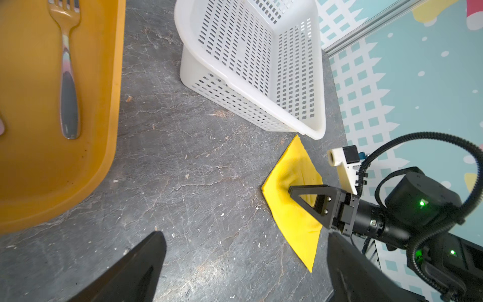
From the hand camera, give the white perforated basket at 248,86's vertical offset from the gripper centerline. Roughly is fine. Tell me briefly.
0.06 m up in the wrist view.

how far to strafe and how far to raise or lower to aim at the silver fork at 68,78
Roughly is fine. Answer in a sentence.
It needs 0.17 m to the left and 0.07 m up.

How should I move, left or right, to get my gripper in line with the yellow paper napkin at 295,224? Tell me briefly.
Right, I think.

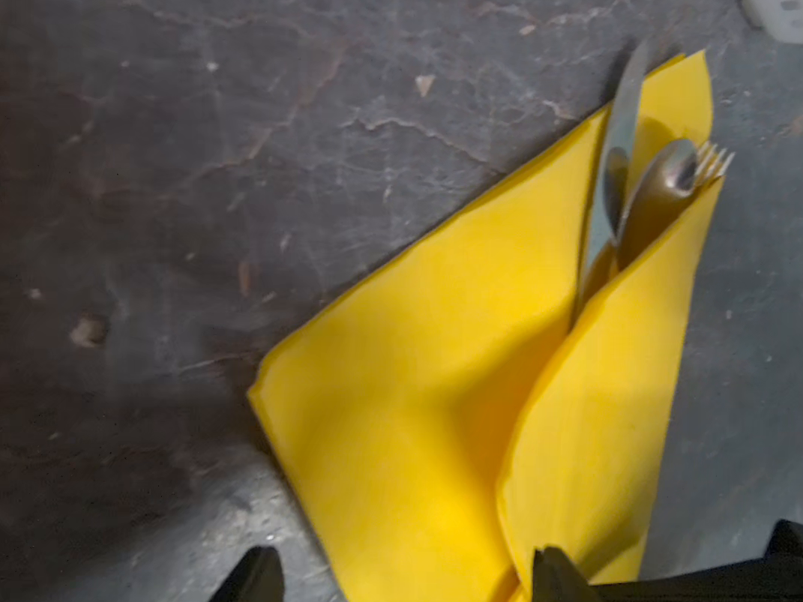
From the hand camera, give the utensils's vertical offset from the gripper centerline. Roughly is fine. Tell me briefly.
0.05 m up in the wrist view.

How should I move, left or right, to get my gripper in line with the utensils? Tell me briefly.
Right, I think.

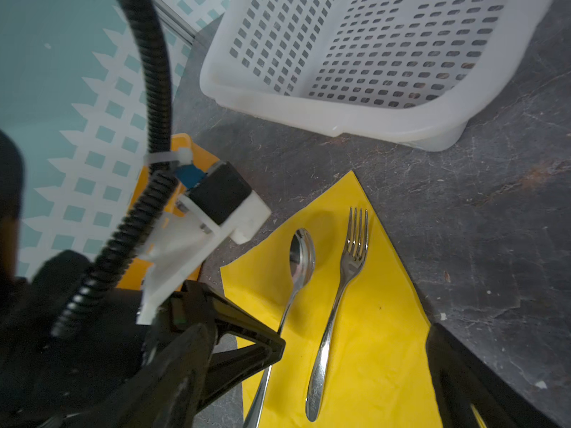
How should I move, left or right, to get my gripper in line with the fork at 336,307? Tell me briefly.
Right, I think.

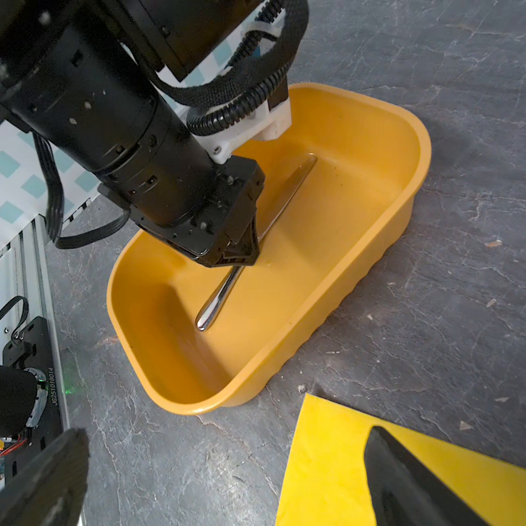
How should I move, left or right, to get my gripper in line with the paper napkin at 328,488? Tell me briefly.
Right, I think.

